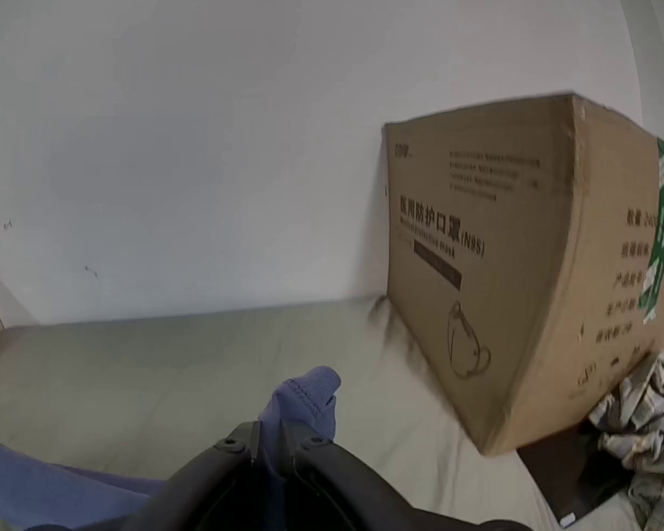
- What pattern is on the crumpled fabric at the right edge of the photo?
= Plaid or checked
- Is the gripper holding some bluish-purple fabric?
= Yes
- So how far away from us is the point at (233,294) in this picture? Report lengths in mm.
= 875
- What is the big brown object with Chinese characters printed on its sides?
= A cardboard box
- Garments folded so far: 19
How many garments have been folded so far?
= So far, 19 garments have been folded.
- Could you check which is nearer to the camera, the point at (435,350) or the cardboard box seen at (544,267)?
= cardboard box seen at (544,267)
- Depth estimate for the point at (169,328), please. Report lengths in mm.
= 759
